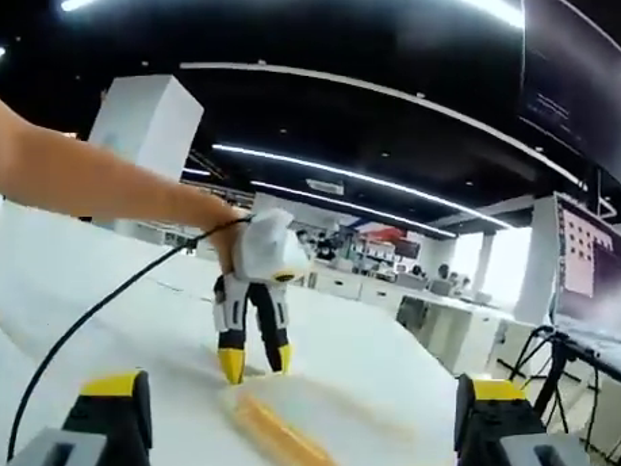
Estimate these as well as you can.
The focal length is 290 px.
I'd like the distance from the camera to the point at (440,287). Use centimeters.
455.1 cm.
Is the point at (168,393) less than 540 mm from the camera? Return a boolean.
True
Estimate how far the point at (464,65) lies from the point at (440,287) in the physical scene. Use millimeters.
3650 mm.
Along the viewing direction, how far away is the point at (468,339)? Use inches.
93.9 in.
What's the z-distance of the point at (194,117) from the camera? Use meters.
3.555 m.
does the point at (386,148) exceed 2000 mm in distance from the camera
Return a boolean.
True
